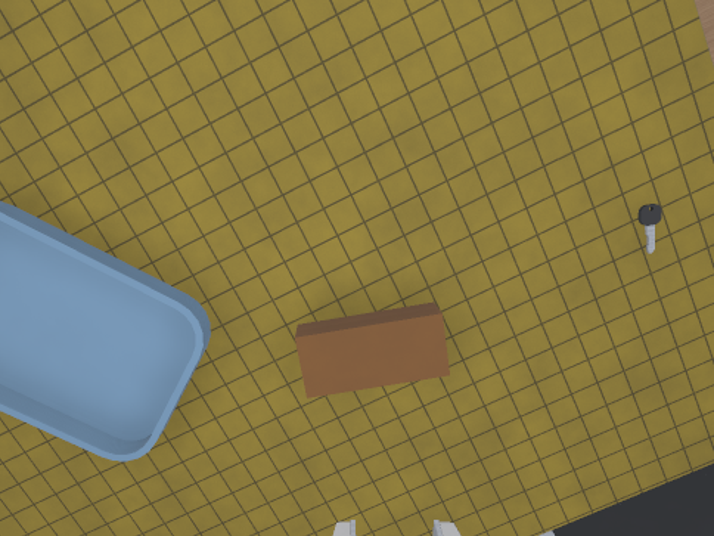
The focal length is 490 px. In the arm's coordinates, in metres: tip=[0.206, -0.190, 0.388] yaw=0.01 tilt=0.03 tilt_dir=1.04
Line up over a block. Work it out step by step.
Block: pixel (372, 350)
Going straight down, the gripper lands at: (350, 269)
Error right in the picture ≈ 0.018 m
Error up in the picture ≈ -0.064 m
Picture right, in the arm's axes = (cos(yaw), sin(yaw)) = (cos(0.01), sin(0.01)) = (1.000, 0.010)
Picture up, in the arm's axes = (-sin(yaw), cos(yaw)) = (-0.010, 1.000)
Move = error right × picture right + error up × picture up = 0.018 × (1.000, 0.010) + (-0.064) × (-0.010, 1.000) = (0.019, -0.064) m
New position = tip + move = (0.206, -0.190) + (0.019, -0.064) = (0.225, -0.254) m
Distance to move = √(0.019² + (-0.064)²) = 0.067 m
Lined up before the move (within 0.02 m)? 0.067 ≥ 0.02, so no
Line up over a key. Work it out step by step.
Key: pixel (649, 223)
Going straight down, the gripper lands at: (350, 269)
Error right in the picture ≈ 0.264 m
Error up in the picture ≈ 0.041 m
Picture right, in the arm's axes = (cos(yaw), sin(yaw)) = (cos(0.01), sin(0.01)) = (1.000, 0.010)
Picture up, in the arm's axes = (-sin(yaw), cos(yaw)) = (-0.010, 1.000)
Move = error right × picture right + error up × picture up = 0.264 × (1.000, 0.010) + 0.041 × (-0.010, 1.000) = (0.264, 0.044) m
New position = tip + move = (0.206, -0.190) + (0.264, 0.044) = (0.470, -0.146) m
Distance to move = √(0.264² + 0.044²) = 0.268 m
Lined up before the move (within 0.02 m)? 0.268 ≥ 0.02, so no
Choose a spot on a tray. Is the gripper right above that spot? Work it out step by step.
Tray: pixel (70, 332)
Going straight down, the gripper lands at: (350, 269)
Error right in the picture ≈ -0.260 m
Error up in the picture ≈ -0.057 m
Picture right, in the arm's axes = (cos(yaw), sin(yaw)) = (cos(0.01), sin(0.01)) = (1.000, 0.010)
Picture up, in the arm's axes = (-sin(yaw), cos(yaw)) = (-0.010, 1.000)
Move = error right × picture right + error up × picture up = -0.260 × (1.000, 0.010) + (-0.057) × (-0.010, 1.000) = (-0.259, -0.060) m
New position = tip + move = (0.206, -0.190) + (-0.259, -0.060) = (-0.053, -0.250) m
Distance to move = √((-0.259)² + (-0.060)²) = 0.266 m
Lined up (within 0.02 m)? 0.266 ≥ 0.02, so no
